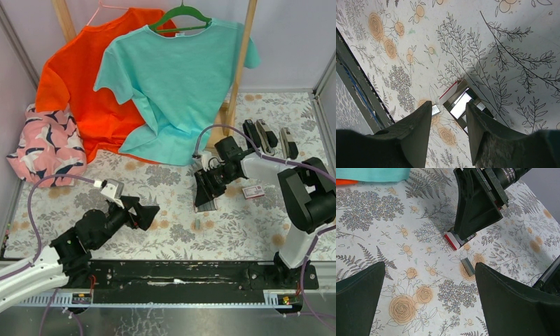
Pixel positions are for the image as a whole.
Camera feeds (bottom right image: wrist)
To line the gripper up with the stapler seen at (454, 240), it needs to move 1.8 in to the right.
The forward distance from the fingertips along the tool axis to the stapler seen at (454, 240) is 5.4 in.
